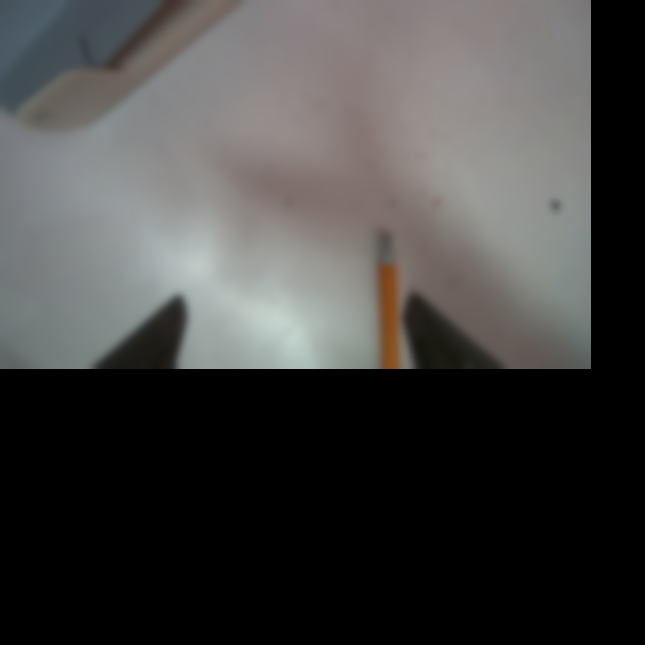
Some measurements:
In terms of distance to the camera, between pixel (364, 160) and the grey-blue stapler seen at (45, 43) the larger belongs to pixel (364, 160).
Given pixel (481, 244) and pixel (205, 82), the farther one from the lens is pixel (481, 244).
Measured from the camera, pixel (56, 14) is 8.2 cm away.
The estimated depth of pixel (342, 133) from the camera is 15.3 cm.
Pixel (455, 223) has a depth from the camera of 16.5 cm.
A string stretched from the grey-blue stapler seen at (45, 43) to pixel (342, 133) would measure 14.9 cm.
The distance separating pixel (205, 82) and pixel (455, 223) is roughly 20.0 cm.
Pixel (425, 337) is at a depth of 7.7 cm.
